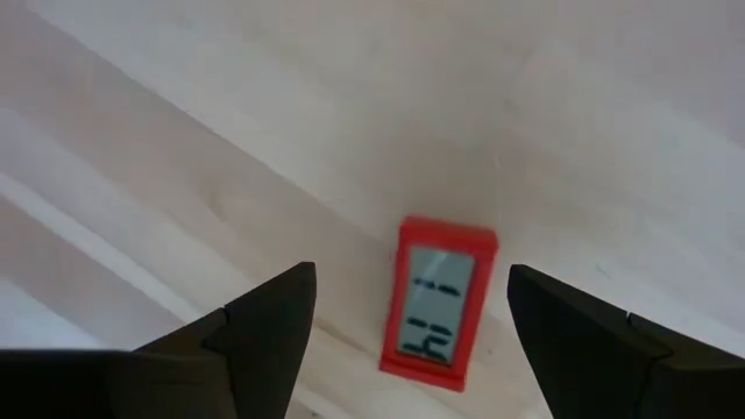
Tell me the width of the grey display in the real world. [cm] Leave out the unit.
2.1
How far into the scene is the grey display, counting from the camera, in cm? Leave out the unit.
14.4
